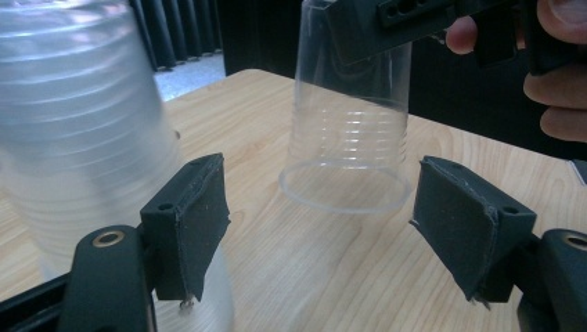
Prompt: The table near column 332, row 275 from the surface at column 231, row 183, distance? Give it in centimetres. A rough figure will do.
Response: 14 centimetres

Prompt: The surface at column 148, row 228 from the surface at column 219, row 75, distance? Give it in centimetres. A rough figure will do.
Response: 219 centimetres

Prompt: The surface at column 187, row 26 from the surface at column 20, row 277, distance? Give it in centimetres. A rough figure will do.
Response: 235 centimetres

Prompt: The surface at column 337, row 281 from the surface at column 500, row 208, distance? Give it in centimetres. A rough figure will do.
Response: 16 centimetres

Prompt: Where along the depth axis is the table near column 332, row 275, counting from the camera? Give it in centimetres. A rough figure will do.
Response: 22 centimetres

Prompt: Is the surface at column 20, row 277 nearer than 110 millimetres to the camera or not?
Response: no

